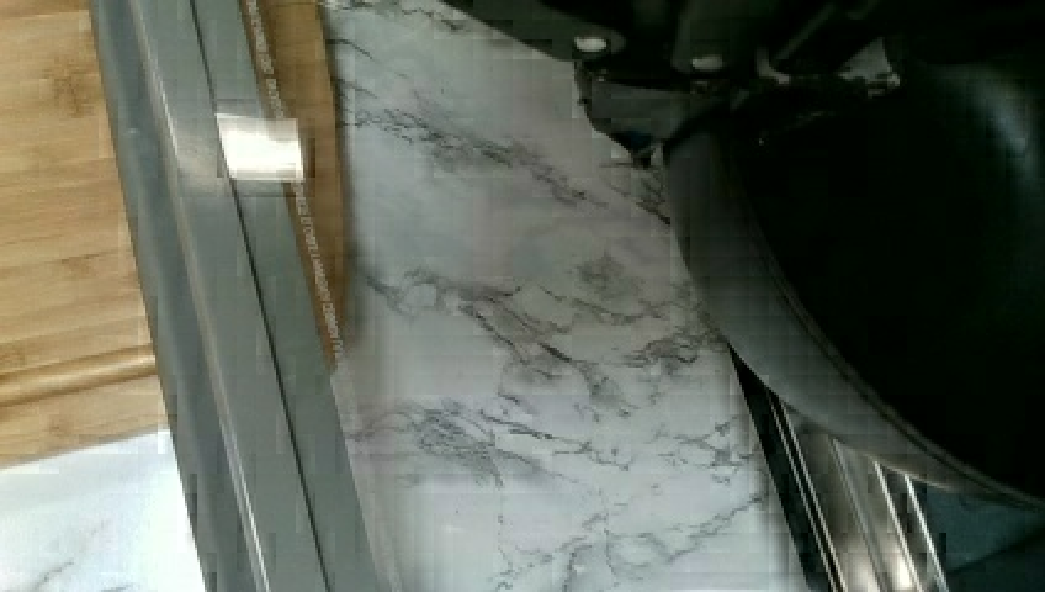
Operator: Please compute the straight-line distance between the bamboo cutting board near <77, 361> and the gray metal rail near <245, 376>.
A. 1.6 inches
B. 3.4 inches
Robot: B
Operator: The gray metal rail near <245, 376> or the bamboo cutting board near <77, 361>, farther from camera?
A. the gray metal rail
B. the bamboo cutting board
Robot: B
